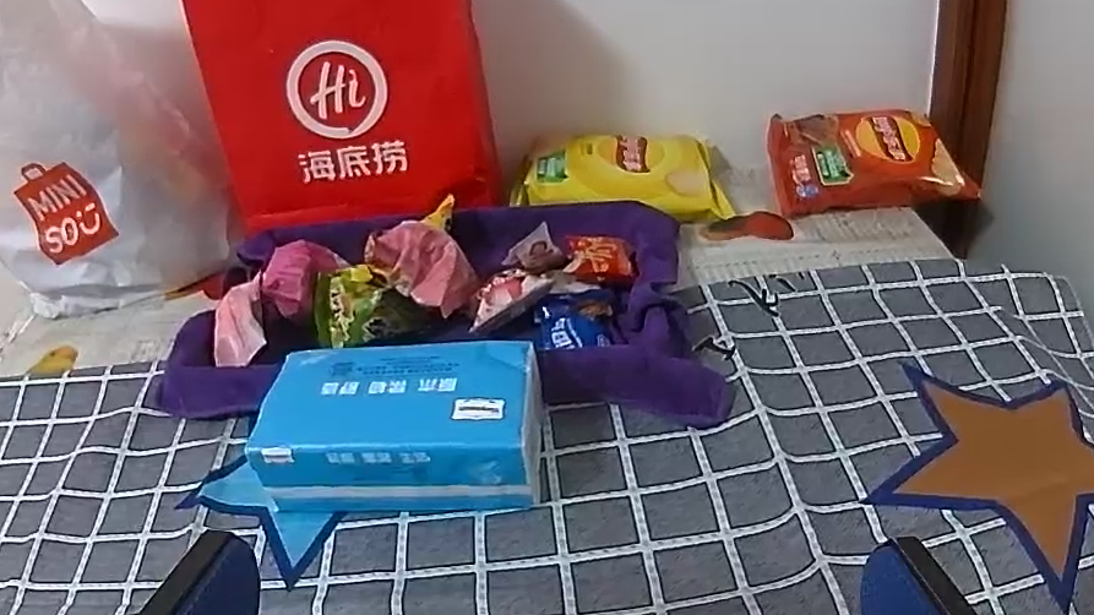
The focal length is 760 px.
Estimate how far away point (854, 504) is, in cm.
37.2
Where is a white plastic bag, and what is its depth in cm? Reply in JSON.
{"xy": [56, 157], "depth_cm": 51.3}
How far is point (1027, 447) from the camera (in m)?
0.381
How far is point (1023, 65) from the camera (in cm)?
57.2
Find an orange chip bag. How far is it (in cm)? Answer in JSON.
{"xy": [864, 157], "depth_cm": 63.7}
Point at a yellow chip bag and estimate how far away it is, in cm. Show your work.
Location: (624, 172)
Endpoints: (526, 161), (723, 184)
Apparent span = √((723 - 526)² + (184 - 161)²) = 198 px
True span ≈ 17.3 cm
Depth = focal length · true span / apparent span = 760 · 17.3 / 198 = 66.4 cm
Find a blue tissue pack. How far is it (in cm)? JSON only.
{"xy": [404, 425], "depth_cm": 37.7}
